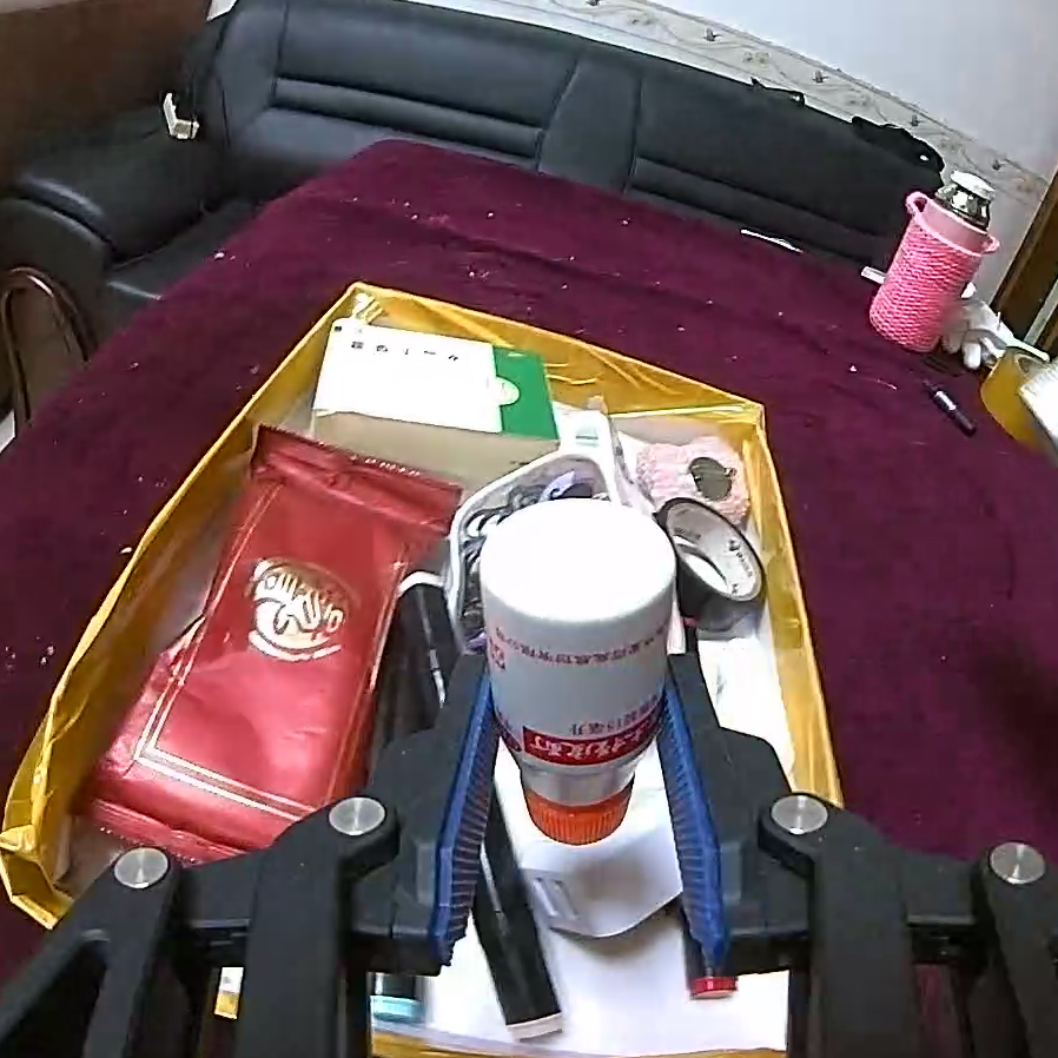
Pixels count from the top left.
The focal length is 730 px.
<question>Determine the physical width of the white bottle. Report lengths in centimetres.</question>
<answer>2.7 cm</answer>
<question>Looking at this photo, what's the depth of the black sofa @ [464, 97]? Report lengths in centimetres.</question>
<answer>137.5 cm</answer>
<question>farther from camera: the white bottle or the red pouch?</question>
<answer>the red pouch</answer>
<question>Let me know the depth of the gold-rimmed tray. Report lengths in centimetres.</question>
<answer>22.8 cm</answer>
